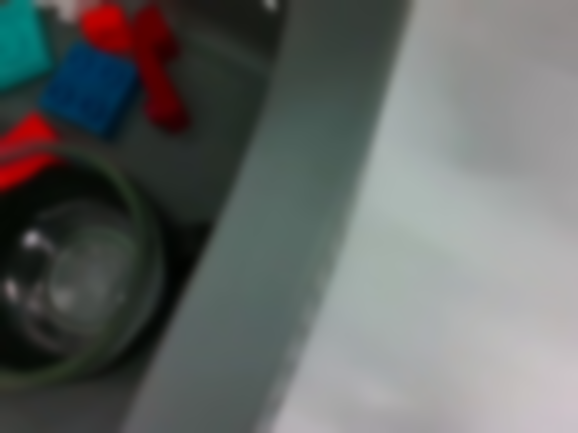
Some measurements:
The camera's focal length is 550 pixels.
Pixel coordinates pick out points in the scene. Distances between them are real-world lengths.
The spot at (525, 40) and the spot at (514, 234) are 8 centimeters apart.
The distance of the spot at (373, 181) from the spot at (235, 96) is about 7 centimeters.
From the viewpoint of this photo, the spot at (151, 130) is 23 centimeters away.
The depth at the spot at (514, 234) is 21 centimeters.
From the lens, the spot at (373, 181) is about 22 centimeters away.
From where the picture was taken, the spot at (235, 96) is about 23 centimeters away.
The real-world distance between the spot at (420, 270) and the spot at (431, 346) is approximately 3 centimeters.
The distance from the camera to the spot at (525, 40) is 23 centimeters.
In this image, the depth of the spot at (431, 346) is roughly 20 centimeters.
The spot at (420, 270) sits 21 centimeters from the camera.
